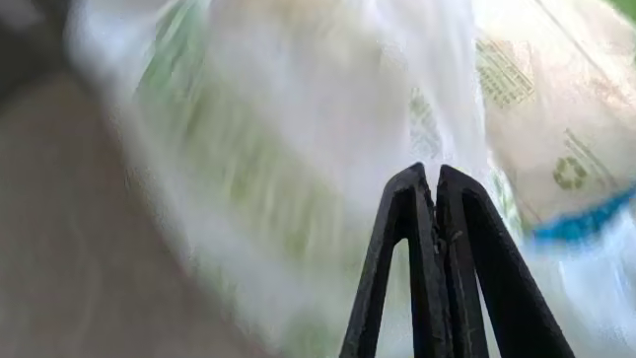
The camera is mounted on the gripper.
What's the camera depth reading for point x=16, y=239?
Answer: about 1172 millimeters
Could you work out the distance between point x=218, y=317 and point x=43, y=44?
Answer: about 583 millimeters
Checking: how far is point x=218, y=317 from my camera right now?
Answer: about 1099 millimeters
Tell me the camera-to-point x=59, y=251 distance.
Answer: about 1159 millimeters
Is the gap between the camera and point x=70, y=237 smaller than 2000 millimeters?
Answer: yes
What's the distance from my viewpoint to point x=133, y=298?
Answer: about 1123 millimeters
